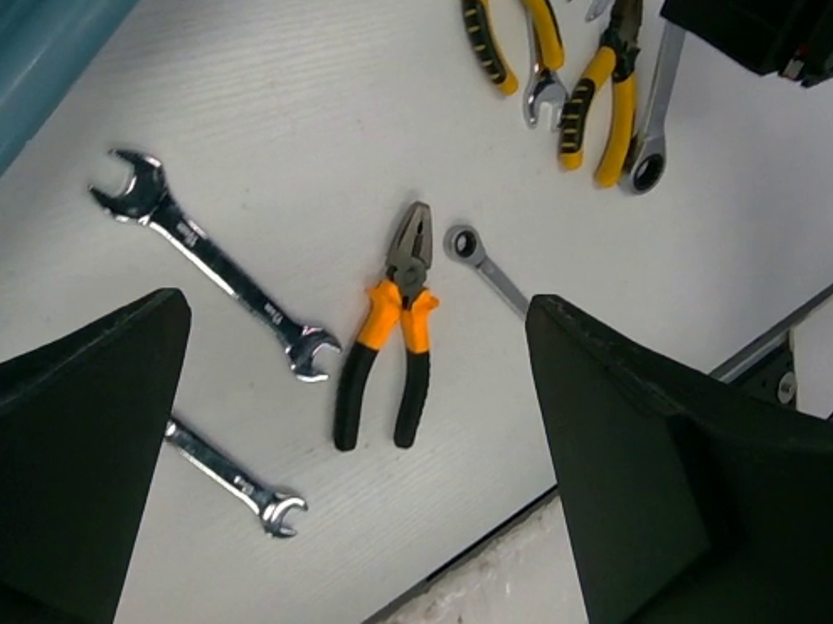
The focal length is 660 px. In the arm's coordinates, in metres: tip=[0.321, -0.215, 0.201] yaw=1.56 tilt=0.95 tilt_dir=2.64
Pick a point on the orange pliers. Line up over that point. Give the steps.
Orange pliers: pixel (401, 300)
Going straight down, the gripper lands at: (157, 239)
Error right in the image ≈ 0.126 m
Error up in the image ≈ -0.038 m
Image right, in the arm's axes = (cos(yaw), sin(yaw)) = (cos(1.56), sin(1.56)) = (0.011, 1.000)
Image up, in the arm's axes = (-sin(yaw), cos(yaw)) = (-1.000, 0.011)
Move = error right · image right + error up · image up = 0.126 · (0.011, 1.000) + (-0.038) · (-1.000, 0.011) = (0.039, 0.126) m
Target = tip + move = (0.321, -0.215) + (0.039, 0.126) = (0.360, -0.089) m
Length of the move = √(0.039² + 0.126²) = 0.132 m
Lined up before the move (within 0.02 m)? 0.132 ≥ 0.02, so no
